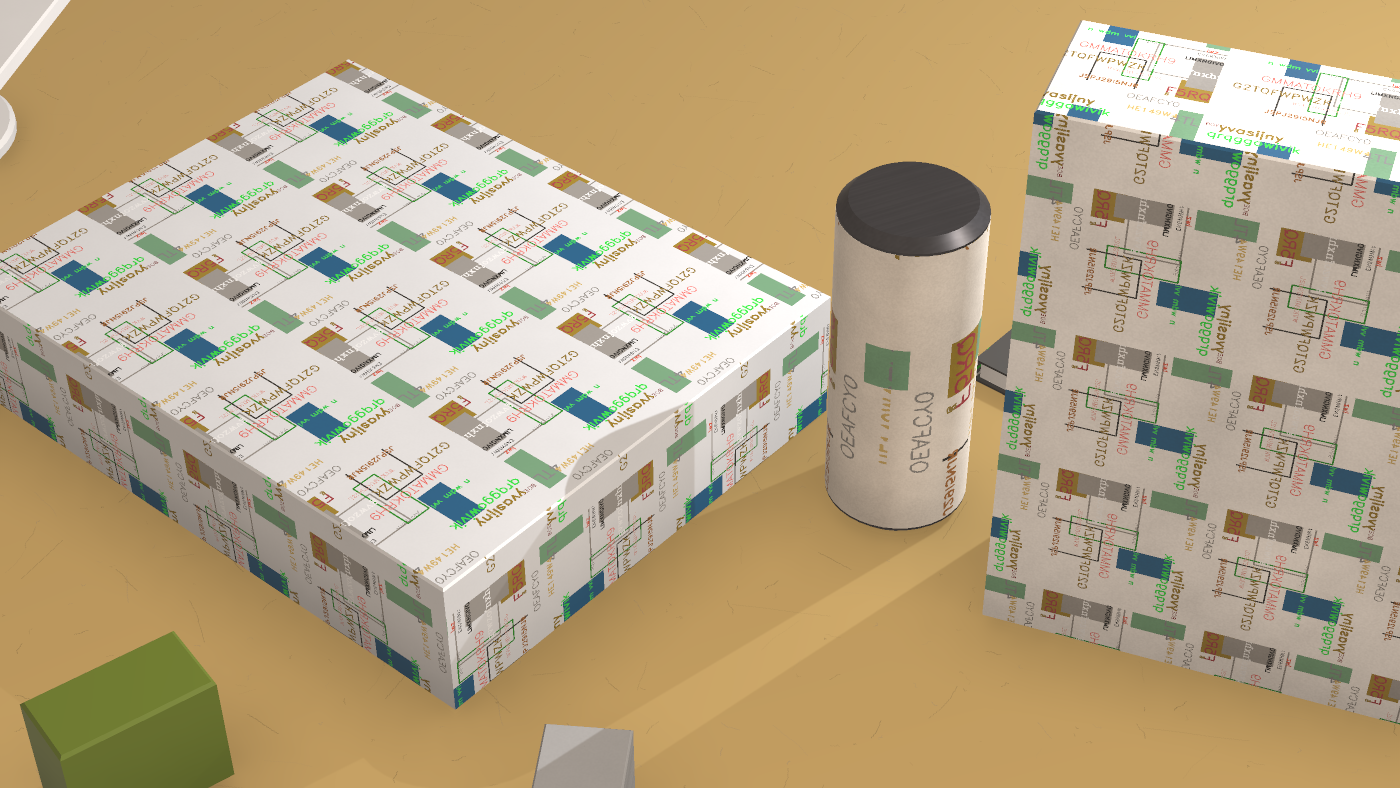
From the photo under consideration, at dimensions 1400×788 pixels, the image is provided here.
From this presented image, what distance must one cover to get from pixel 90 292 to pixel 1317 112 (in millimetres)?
458

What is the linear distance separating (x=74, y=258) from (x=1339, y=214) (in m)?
0.481

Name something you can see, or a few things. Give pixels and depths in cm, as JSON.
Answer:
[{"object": "can", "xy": [904, 343], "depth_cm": 80.4}, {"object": "box", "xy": [406, 367], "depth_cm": 85.0}]

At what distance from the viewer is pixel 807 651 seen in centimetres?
81.9

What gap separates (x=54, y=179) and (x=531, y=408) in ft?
1.076

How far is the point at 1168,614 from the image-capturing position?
2.621ft

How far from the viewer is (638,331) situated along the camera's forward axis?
86.5 centimetres

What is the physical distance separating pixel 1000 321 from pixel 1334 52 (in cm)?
27.6

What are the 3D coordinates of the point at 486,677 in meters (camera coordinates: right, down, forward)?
(-0.073, 0.098, 0.804)

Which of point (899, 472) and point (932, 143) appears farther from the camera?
point (932, 143)

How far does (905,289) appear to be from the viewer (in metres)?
0.790

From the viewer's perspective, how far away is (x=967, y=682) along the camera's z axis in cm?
80.8

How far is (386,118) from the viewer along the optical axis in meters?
0.976

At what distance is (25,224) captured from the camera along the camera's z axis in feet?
3.340

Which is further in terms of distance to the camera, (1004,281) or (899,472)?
(1004,281)

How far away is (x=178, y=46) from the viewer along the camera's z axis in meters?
1.131

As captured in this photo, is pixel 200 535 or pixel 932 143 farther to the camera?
pixel 932 143

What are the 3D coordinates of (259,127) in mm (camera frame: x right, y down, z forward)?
(-183, -111, 971)
